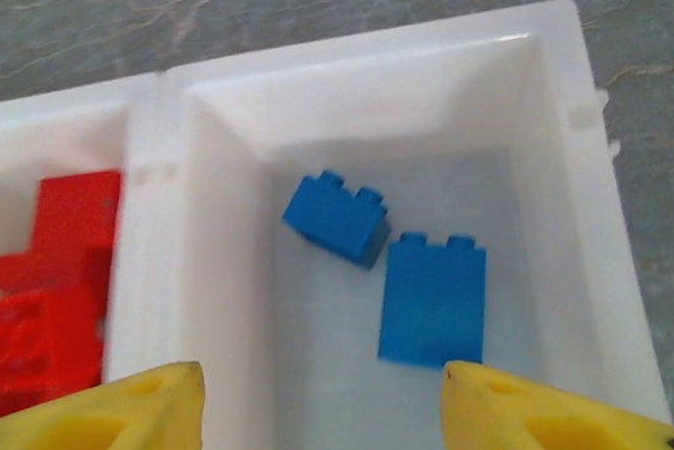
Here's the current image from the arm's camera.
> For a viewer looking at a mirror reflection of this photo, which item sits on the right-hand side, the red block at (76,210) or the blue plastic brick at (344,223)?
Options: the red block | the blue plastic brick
the red block
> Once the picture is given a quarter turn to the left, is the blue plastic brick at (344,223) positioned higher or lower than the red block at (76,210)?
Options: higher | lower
higher
